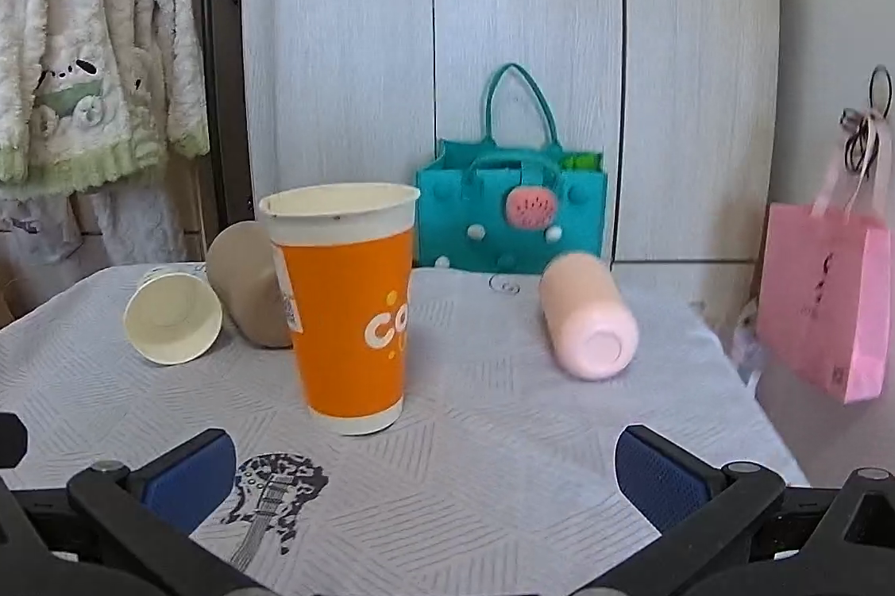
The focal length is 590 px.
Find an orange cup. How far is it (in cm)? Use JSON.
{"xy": [343, 238], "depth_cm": 27.9}
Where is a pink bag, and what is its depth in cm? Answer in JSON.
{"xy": [828, 259], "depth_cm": 75.0}
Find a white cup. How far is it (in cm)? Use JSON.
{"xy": [175, 309], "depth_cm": 40.0}
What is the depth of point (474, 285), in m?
0.535
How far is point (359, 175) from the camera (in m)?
1.047
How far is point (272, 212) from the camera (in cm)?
28.2
